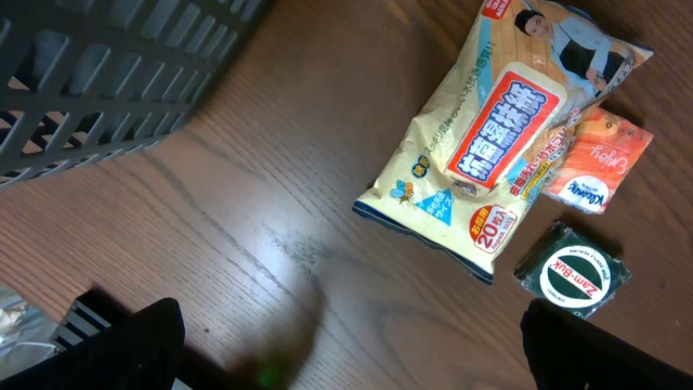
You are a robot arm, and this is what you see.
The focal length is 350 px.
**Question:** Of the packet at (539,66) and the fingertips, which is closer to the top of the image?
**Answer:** The packet at (539,66) is closer to the top edge than the fingertips.

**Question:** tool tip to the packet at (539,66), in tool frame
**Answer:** The end effector reaches the packet at (539,66) with its fingertips after moving 132 mm right, 46 mm up and 185 mm forward.

